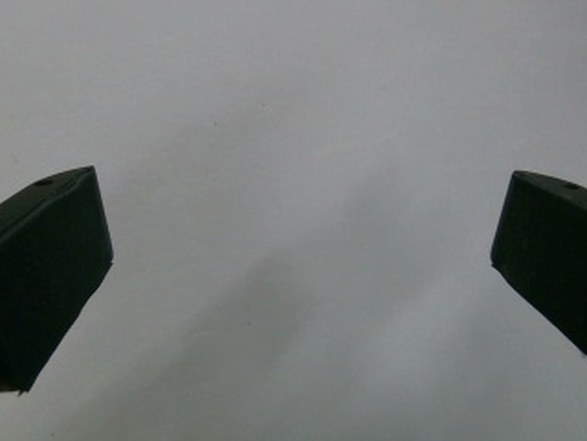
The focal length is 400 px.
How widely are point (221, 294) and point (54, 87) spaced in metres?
0.129

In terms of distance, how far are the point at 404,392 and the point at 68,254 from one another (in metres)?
0.114

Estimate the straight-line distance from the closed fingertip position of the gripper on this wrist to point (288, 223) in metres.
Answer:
0.051

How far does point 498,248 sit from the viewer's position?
9.2 cm

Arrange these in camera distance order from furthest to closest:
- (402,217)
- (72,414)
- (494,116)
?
1. (494,116)
2. (402,217)
3. (72,414)

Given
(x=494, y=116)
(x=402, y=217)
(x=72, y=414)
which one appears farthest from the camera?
(x=494, y=116)

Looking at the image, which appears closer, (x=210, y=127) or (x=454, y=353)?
(x=454, y=353)

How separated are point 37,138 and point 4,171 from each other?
0.020m

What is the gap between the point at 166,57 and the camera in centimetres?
19.0

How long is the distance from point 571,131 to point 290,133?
0.409ft

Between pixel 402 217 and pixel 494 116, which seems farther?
pixel 494 116

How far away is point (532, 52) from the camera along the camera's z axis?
198 mm

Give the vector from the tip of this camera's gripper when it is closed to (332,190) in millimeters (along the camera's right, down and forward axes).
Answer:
(15, -8, 57)

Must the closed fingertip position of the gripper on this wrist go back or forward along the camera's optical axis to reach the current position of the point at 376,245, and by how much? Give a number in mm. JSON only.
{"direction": "forward", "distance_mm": 48}

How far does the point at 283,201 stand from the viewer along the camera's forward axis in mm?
162

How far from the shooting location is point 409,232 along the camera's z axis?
159 mm

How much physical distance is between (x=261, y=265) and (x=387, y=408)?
6.6 centimetres

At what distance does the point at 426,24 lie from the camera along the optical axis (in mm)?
203

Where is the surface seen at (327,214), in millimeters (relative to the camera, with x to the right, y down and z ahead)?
(13, -3, 161)

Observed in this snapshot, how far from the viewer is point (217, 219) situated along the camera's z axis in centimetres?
15.8

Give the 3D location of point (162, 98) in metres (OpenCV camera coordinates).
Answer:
(-0.060, -0.056, 0.181)

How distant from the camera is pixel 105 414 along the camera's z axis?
0.129 metres

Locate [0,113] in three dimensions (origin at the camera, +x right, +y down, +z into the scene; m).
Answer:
(-0.133, -0.049, 0.175)

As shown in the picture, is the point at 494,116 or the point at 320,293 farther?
the point at 494,116

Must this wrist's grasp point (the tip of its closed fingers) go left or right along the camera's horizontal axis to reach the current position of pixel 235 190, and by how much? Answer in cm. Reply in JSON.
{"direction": "left", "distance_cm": 2.5}

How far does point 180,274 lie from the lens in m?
0.149
